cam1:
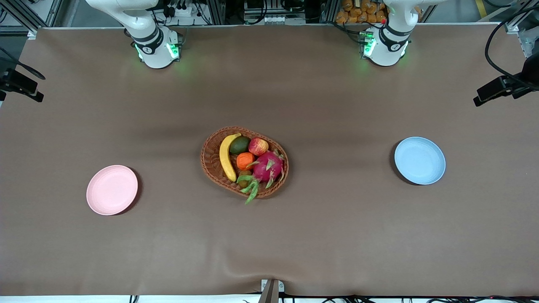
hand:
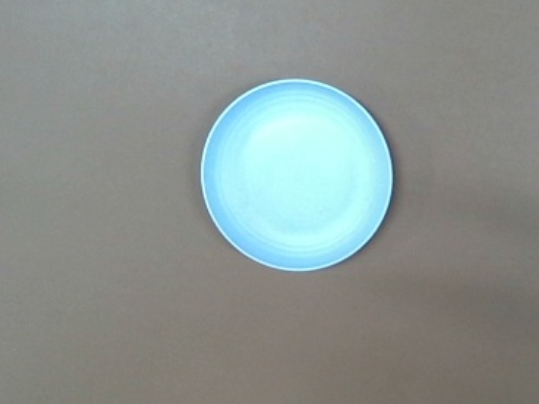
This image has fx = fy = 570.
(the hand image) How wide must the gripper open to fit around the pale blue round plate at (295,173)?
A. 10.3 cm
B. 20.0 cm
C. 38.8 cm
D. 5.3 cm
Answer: B
